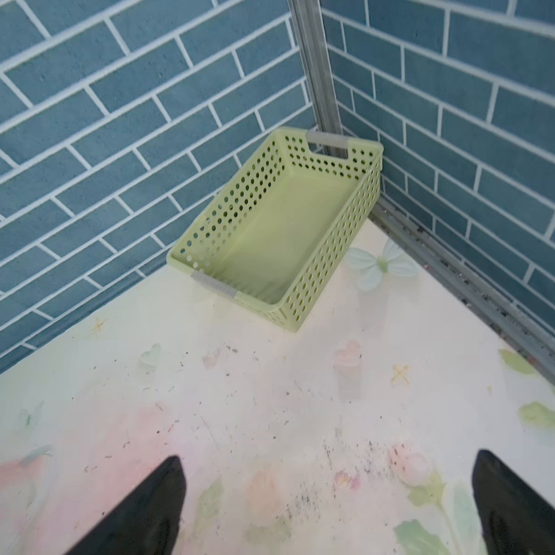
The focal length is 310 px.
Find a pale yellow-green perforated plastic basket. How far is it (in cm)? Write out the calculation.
Pixel: (262, 247)
Edges: (232, 178), (347, 247)
Span in pixels = √((347 − 232)² + (247 − 178)²) = 134 px
True span ≈ 22.2 cm
Depth = focal length × true span / span in pixels = 310 × 22.2 / 134 = 51.4 cm
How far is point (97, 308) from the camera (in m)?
0.575
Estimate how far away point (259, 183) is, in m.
0.556
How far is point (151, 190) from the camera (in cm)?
49.9
